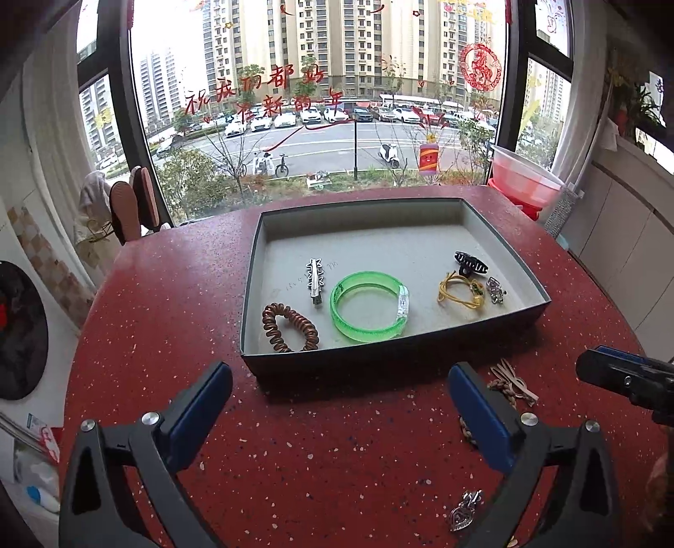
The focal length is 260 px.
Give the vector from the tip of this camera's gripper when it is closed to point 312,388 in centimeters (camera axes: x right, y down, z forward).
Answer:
(-2.1, 4.4, 6.4)

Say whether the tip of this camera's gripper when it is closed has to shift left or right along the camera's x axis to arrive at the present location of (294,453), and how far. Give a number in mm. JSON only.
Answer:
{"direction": "left", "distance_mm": 32}

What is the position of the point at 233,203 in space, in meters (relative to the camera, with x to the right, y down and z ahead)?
(-0.497, -0.396, 1.097)

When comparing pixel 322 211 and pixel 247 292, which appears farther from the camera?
pixel 322 211

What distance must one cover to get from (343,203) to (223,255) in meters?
0.173

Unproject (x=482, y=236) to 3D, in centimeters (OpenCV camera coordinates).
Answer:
(19.4, -7.0, 30.9)

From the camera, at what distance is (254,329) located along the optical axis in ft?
0.712

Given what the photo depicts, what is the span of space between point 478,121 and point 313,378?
1352 millimetres

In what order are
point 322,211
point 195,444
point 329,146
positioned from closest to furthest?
point 195,444, point 322,211, point 329,146

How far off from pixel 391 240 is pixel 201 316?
0.242 metres

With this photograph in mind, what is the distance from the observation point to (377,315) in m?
0.240

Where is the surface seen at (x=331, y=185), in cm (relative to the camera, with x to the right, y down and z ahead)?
(-3.8, -46.8, 111.6)

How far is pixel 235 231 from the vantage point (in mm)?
357

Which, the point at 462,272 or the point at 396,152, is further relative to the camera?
the point at 396,152

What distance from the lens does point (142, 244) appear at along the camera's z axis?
0.354 meters

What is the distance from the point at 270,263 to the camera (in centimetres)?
29.8

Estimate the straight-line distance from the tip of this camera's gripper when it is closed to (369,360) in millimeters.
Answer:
74

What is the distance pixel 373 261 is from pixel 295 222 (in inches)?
4.57

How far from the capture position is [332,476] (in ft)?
0.476

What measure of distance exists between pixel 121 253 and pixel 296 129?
838 mm

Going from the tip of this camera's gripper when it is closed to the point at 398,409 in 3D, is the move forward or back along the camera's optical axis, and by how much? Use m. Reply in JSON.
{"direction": "forward", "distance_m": 0.049}

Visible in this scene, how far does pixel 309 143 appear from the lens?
96.0 cm

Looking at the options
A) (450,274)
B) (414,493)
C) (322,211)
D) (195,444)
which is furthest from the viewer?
(322,211)

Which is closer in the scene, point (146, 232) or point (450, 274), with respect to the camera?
point (450, 274)

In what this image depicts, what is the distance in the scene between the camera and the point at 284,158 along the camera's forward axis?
0.986 meters

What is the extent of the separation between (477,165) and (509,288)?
3.937 ft

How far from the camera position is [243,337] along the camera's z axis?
188 mm
